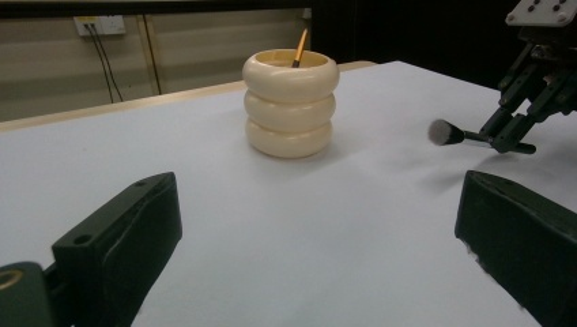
- To grasp the cup @ [291, 102], what opening width is needed in centimetres? A rough figure will do. Format: JSON
- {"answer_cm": 10}
- Compute the depth of the cup @ [291, 102] in camera coordinates. (Unit: centimetres) A rough figure will do. Format: JSON
- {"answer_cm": 29}
